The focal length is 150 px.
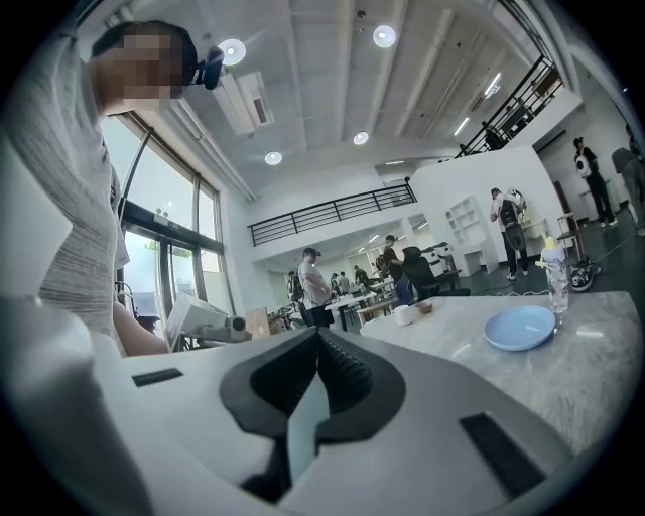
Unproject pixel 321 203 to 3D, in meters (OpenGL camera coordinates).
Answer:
(0.067, 1.777, -5.141)

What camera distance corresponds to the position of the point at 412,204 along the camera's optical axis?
4876mm

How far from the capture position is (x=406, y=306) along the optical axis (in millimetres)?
757

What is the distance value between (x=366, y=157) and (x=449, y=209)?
376.1 centimetres

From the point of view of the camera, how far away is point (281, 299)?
5.960 meters

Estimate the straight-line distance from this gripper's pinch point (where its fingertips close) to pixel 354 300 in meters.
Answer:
1.987

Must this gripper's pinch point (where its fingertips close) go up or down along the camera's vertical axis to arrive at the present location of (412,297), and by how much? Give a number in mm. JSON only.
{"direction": "down", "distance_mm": 585}

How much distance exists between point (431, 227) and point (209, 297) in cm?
656.7

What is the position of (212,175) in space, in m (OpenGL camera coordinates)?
(-2.899, 2.107, -3.330)

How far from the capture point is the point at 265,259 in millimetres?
4865

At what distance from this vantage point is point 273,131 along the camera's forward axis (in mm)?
4011

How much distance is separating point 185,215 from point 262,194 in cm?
311.3

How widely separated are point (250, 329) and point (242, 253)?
2219 millimetres

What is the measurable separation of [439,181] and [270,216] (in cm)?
555.1

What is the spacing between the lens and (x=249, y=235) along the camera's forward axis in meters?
4.917

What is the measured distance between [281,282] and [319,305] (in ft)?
14.770

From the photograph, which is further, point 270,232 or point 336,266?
point 336,266

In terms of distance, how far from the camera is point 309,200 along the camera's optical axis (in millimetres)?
5198

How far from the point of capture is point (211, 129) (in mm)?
3038

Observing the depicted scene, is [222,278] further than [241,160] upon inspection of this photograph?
No

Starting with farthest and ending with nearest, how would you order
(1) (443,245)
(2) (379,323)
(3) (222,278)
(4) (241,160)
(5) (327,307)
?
1. (4) (241,160)
2. (1) (443,245)
3. (3) (222,278)
4. (5) (327,307)
5. (2) (379,323)

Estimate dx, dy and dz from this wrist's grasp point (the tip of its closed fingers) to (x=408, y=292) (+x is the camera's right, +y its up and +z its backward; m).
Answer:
(1.299, -0.511, -1.900)

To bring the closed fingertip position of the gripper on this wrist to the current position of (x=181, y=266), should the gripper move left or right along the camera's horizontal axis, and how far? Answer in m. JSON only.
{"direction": "left", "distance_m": 2.607}

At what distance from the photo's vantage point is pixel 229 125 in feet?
10.503

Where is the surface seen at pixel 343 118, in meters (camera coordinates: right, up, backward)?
(0.785, 4.614, -4.135)

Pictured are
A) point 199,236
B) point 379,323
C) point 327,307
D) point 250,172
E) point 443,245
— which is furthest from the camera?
point 250,172

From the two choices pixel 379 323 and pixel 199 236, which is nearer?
pixel 379 323
